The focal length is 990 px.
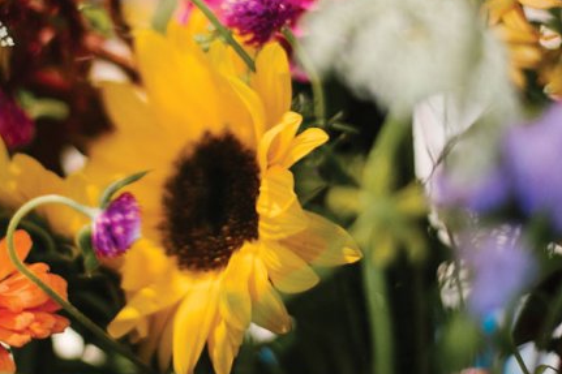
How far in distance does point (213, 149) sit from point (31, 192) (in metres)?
0.07

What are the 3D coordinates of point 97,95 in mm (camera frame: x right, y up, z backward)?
(-69, 34, -369)

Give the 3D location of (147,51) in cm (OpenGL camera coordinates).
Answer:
(-5, 5, -34)

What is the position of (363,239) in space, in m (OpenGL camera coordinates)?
(0.02, -0.01, -0.26)

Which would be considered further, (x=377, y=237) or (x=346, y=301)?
(x=346, y=301)

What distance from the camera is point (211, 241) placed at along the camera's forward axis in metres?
0.33

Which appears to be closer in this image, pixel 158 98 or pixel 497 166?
pixel 497 166

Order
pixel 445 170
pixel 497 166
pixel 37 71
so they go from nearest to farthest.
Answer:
pixel 497 166, pixel 445 170, pixel 37 71

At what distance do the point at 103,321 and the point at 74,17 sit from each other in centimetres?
11

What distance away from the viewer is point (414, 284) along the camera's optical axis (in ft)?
1.09

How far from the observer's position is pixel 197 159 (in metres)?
0.35

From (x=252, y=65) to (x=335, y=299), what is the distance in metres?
0.08

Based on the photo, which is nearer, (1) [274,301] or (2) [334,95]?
(1) [274,301]

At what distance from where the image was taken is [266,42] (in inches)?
12.8

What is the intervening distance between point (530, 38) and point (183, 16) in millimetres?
138

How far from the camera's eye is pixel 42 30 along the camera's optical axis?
1.16 feet

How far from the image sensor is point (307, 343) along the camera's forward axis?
0.33 metres

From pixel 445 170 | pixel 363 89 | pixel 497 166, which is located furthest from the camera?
pixel 363 89

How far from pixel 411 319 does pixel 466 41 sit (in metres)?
0.15

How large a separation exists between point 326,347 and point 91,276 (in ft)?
0.28

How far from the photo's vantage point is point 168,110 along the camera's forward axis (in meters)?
0.35

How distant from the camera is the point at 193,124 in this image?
35 centimetres

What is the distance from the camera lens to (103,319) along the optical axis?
1.15ft
